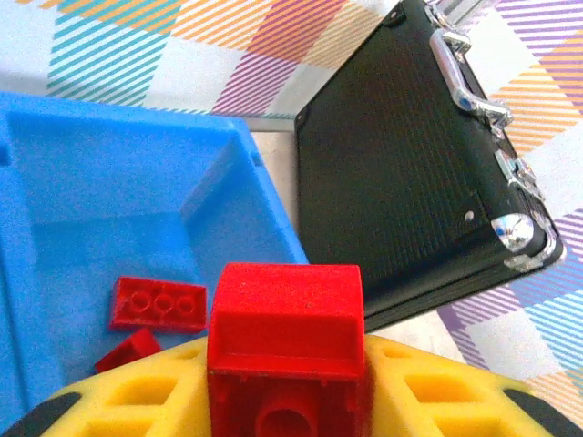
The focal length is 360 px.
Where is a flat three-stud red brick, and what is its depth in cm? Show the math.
Location: (157, 304)
Endpoints: (157, 330), (160, 280)
Span in pixels = sqrt((160 - 157)^2 + (330 - 280)^2) = 50 px
Real span ≈ 3.5 cm
Depth = focal length * real span / span in pixels = 360 * 3.5 / 50 = 25.2 cm
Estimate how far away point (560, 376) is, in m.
0.457
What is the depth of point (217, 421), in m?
0.077
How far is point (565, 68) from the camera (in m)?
0.410
